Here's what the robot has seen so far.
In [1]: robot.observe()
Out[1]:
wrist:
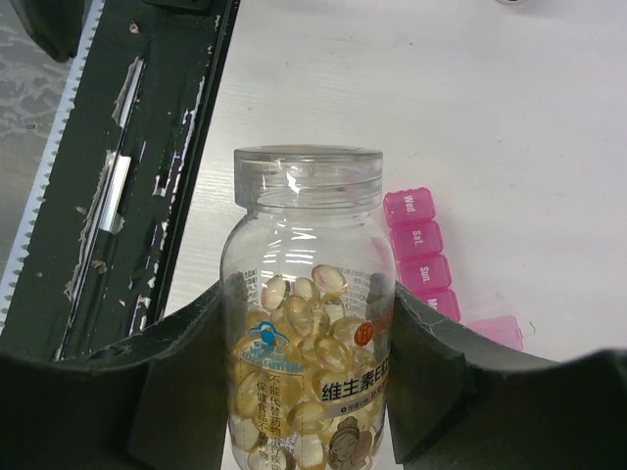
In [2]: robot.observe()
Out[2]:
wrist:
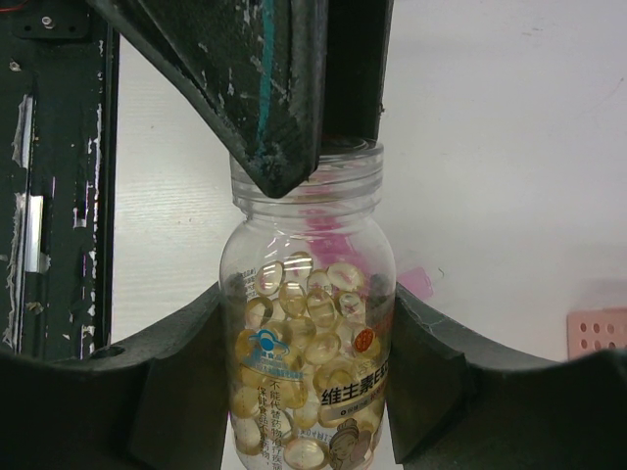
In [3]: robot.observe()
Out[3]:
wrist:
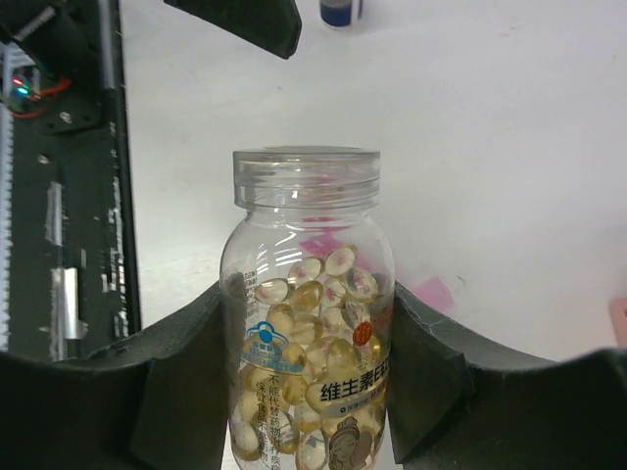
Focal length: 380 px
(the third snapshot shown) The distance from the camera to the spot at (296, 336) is 9.0 centimetres.
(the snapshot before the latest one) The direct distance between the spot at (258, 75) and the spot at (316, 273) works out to 4.4 centimetres.
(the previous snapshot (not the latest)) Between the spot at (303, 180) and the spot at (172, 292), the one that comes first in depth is the spot at (303, 180).
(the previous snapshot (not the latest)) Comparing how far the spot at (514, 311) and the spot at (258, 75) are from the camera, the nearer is the spot at (258, 75).
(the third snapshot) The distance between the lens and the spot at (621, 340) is 33.4 centimetres.
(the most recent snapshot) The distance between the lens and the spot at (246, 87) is 43.3 centimetres.
